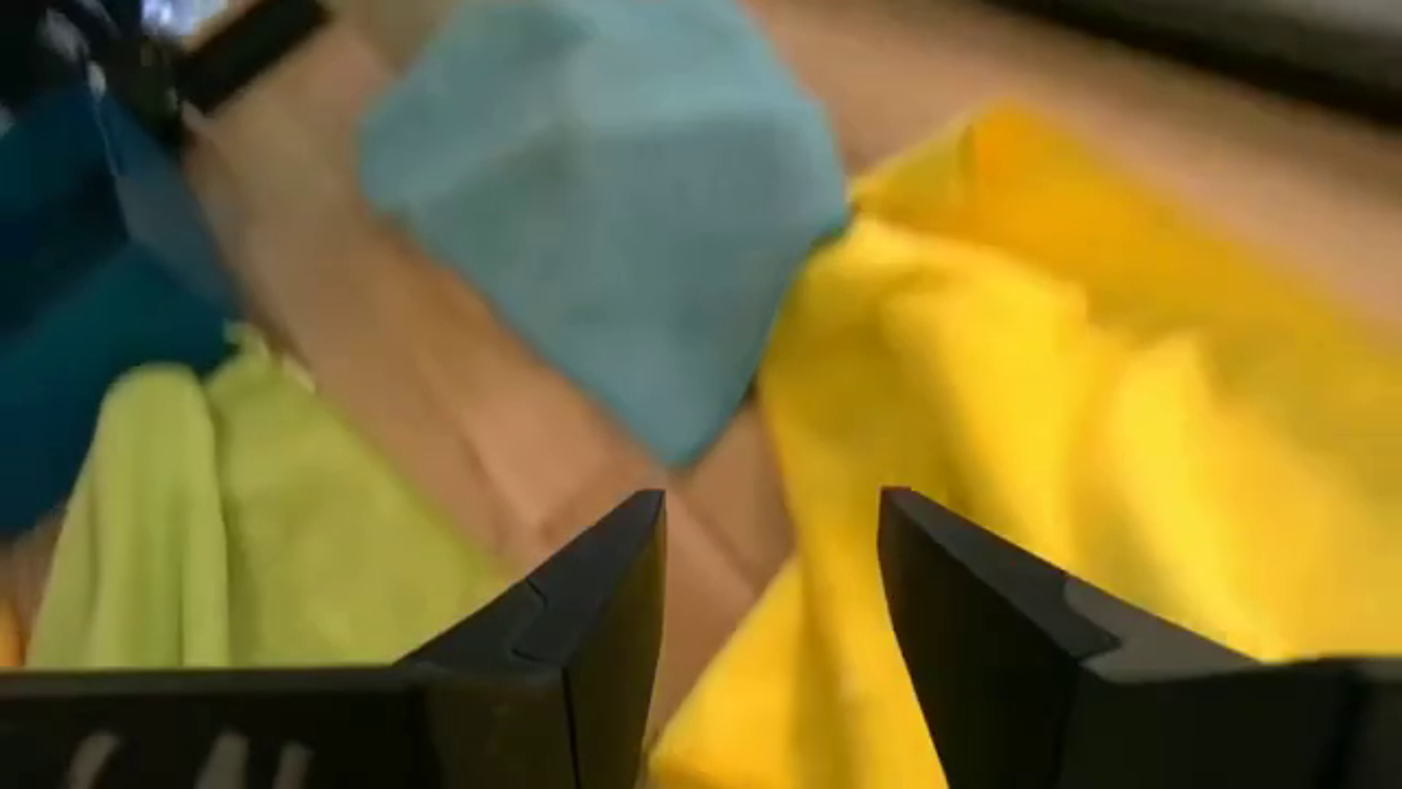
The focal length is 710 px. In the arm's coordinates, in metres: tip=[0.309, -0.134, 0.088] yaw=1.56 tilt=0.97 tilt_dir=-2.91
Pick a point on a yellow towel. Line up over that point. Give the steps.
Yellow towel: at (1096, 417)
Where the gripper would land: (871, 646)
Gap right in the picture ≈ 0.066 m
Gap up in the picture ≈ 0.056 m
Picture right, in the arm's axes = (cos(yaw), sin(yaw)) = (cos(1.56), sin(1.56)) = (0.011, 1.000)
Picture up, in the arm's axes = (-sin(yaw), cos(yaw)) = (-1.000, 0.011)
Move = gap right * picture right + gap up * picture up = 0.066 * (0.011, 1.000) + 0.056 * (-1.000, 0.011) = (-0.055, 0.067) m
New position = tip + move = (0.309, -0.134) + (-0.055, 0.067) = (0.254, -0.067) m
Length of the move = sqrt((-0.055)^2 + 0.067^2) = 0.087 m
Lined up before moving (within 0.02 m)? 0.087 >= 0.02, so no
